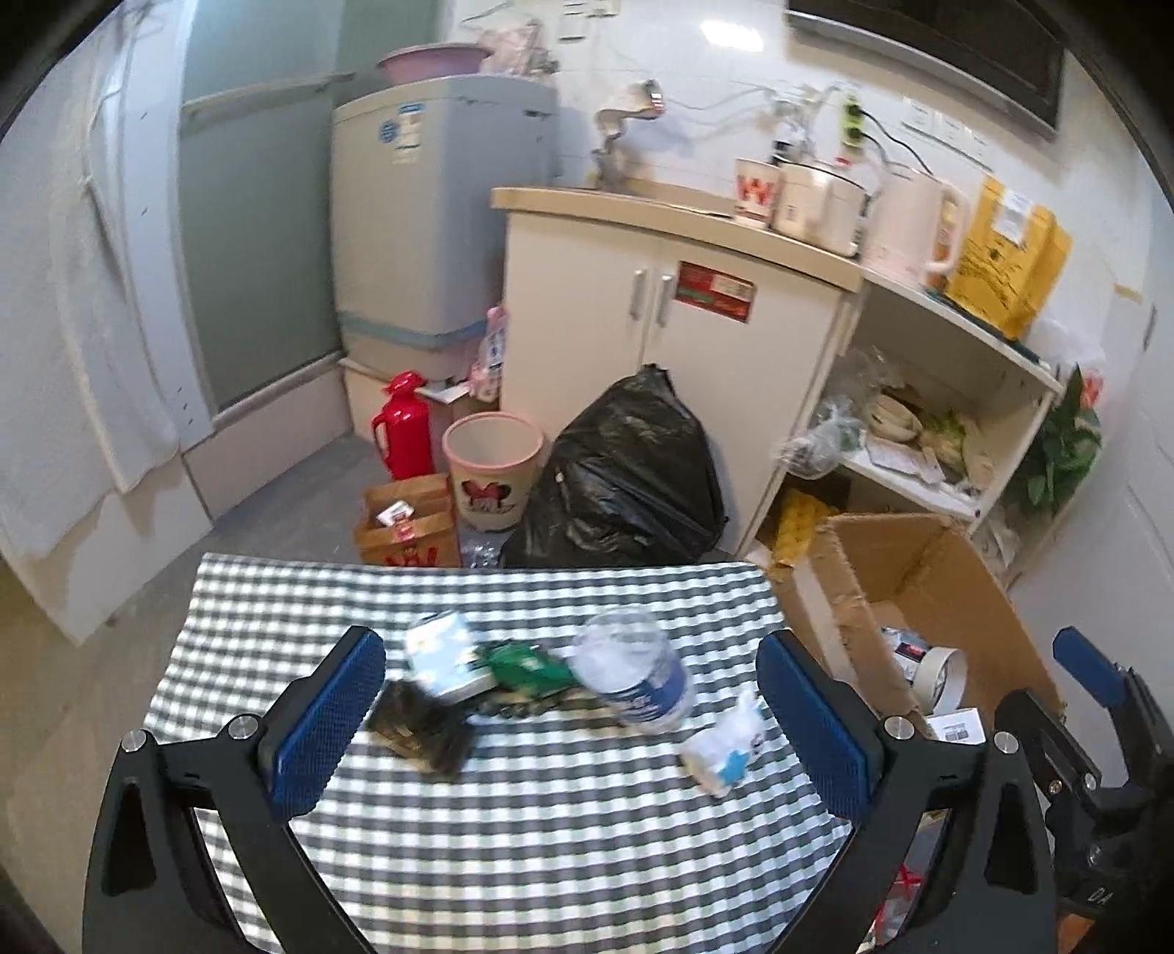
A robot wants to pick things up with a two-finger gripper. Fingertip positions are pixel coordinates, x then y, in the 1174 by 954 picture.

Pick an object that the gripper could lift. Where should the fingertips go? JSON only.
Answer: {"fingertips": [[698, 718], [755, 780]]}

